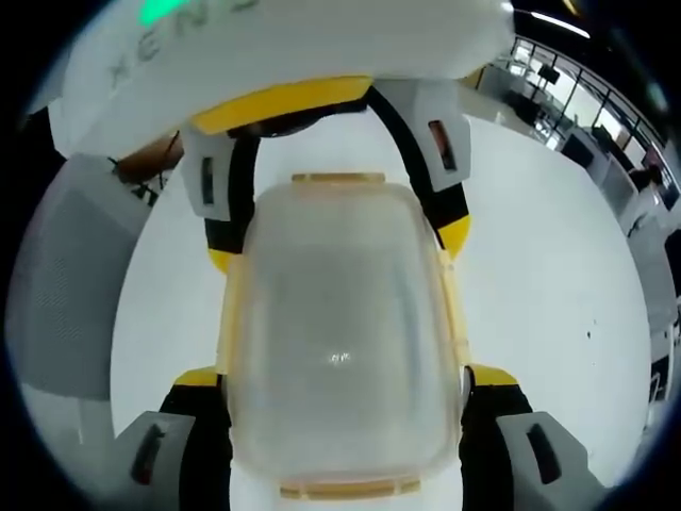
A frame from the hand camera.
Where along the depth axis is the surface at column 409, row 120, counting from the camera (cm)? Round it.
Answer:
7 centimetres.
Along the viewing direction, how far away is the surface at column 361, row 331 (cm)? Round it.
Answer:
14 centimetres.
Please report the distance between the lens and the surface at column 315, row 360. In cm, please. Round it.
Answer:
13 centimetres.
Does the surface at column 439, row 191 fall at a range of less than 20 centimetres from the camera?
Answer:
Yep.
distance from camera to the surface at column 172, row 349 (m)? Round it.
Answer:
0.14 metres.
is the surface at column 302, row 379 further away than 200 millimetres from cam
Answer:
Nope.
